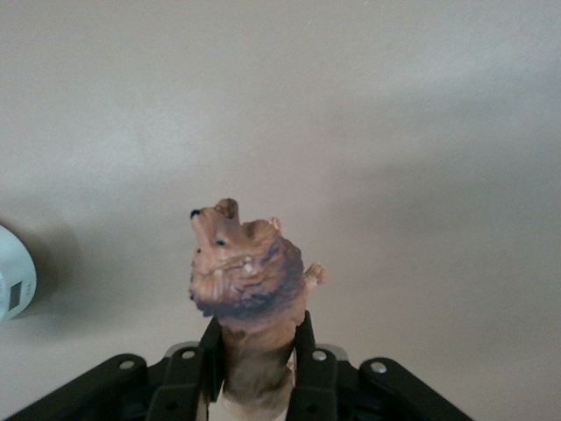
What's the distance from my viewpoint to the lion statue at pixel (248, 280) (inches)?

Approximately 3.9 in.

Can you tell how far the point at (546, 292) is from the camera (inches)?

13.0 in.

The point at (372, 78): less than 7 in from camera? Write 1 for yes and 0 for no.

0

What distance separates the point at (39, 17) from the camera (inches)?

I'd say 11.5 in.

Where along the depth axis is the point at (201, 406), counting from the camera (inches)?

That's 3.5 in.

